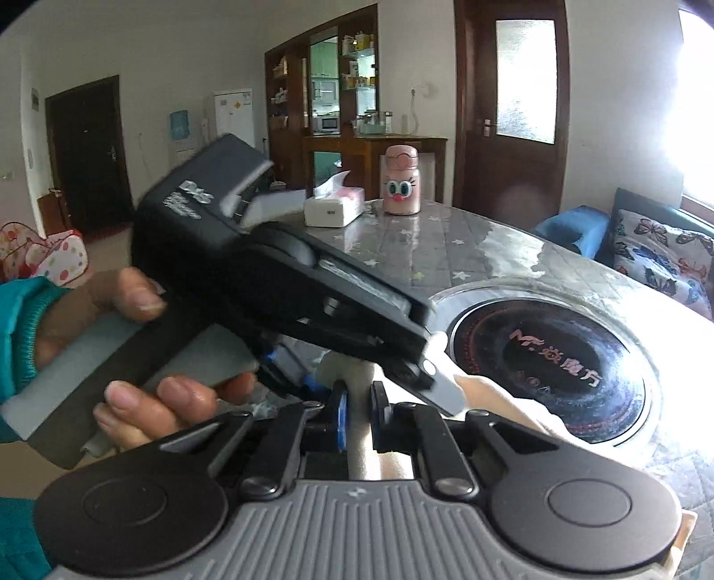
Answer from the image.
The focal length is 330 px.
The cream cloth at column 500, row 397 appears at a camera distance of 211 mm.
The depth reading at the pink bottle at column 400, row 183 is 670 mm.
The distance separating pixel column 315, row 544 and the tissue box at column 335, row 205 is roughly 618 mm.
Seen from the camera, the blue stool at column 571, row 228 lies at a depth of 1086 mm.
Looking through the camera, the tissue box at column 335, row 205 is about 613 mm away.
